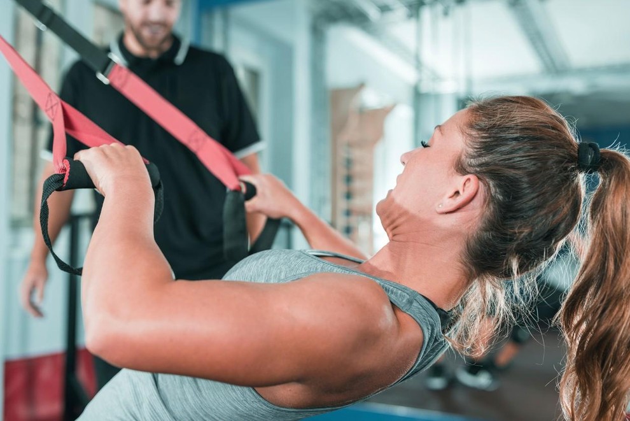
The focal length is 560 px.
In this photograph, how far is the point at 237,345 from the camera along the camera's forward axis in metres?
0.60

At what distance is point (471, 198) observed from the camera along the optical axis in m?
0.86

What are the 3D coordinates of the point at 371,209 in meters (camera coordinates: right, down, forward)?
(0.31, -0.01, 3.09)

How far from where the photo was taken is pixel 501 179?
861mm

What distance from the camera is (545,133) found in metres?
0.87

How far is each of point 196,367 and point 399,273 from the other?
0.43m

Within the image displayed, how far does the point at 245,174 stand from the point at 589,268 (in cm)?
68

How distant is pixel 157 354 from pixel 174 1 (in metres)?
1.19

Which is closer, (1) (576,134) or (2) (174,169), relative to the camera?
(1) (576,134)

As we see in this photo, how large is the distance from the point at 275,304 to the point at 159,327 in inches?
5.1

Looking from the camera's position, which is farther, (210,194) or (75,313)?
(75,313)

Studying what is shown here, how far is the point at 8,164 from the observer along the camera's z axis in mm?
2164

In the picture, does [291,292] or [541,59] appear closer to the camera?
[291,292]

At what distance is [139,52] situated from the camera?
5.05 ft

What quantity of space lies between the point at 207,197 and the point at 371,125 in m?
1.91

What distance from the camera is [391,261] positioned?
3.13 feet

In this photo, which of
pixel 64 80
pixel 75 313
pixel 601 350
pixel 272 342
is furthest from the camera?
pixel 75 313

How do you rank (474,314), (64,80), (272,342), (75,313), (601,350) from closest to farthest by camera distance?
(272,342), (601,350), (474,314), (64,80), (75,313)

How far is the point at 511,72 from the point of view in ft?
12.0

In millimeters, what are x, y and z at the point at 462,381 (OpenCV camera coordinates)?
(843, 980, 3217)

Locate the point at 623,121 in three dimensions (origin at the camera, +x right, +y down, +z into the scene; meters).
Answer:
(1.78, -0.51, 3.25)

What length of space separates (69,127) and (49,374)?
1.91 m

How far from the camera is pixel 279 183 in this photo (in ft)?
3.95
